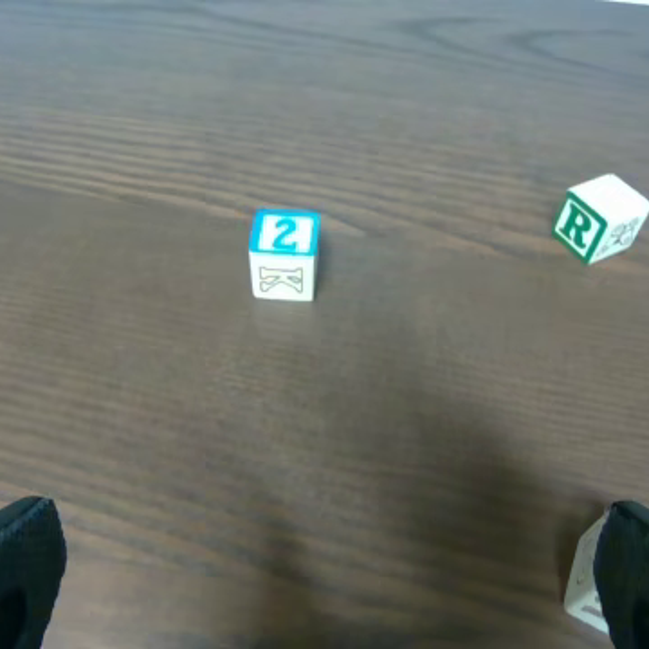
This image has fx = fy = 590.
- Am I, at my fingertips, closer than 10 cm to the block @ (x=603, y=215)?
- Nope.
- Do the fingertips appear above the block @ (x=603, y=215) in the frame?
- Nope.
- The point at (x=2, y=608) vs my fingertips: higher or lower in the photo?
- Lower.
